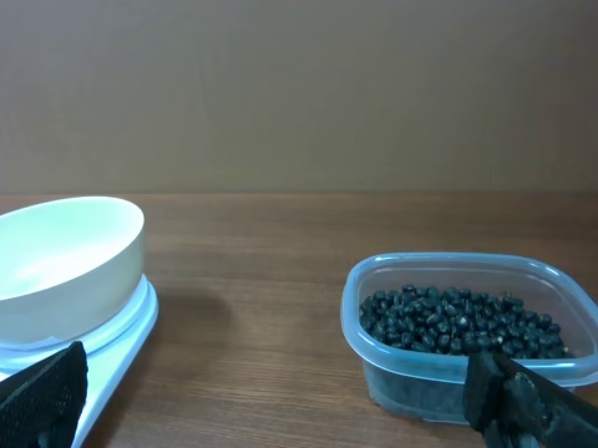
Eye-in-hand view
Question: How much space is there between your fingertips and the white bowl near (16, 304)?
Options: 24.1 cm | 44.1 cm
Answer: 24.1 cm

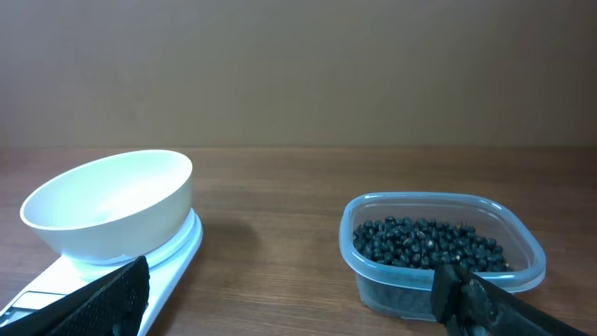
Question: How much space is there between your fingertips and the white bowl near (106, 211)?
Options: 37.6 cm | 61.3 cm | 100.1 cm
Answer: 37.6 cm

